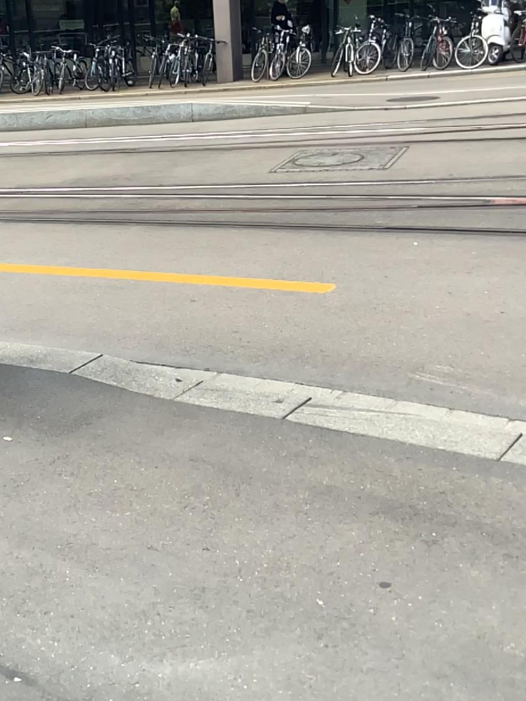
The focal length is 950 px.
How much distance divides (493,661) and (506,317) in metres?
2.41

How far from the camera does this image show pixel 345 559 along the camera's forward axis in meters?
2.55

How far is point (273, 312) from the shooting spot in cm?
466

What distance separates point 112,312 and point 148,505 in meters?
2.17

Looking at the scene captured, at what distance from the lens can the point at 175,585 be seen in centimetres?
247

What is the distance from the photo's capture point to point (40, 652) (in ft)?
7.35

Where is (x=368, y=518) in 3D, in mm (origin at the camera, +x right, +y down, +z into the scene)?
(294, 469, 2734)

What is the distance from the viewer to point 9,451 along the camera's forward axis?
3.23 metres

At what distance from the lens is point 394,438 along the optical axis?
3.24 m

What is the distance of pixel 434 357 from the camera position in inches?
157

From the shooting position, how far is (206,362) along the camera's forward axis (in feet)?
13.3

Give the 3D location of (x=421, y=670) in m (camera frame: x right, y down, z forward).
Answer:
(0.34, 0.68, 2.13)

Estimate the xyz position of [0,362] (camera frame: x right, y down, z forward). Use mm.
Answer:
(-1124, 50, 4074)

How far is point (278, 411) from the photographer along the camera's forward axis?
3499 millimetres
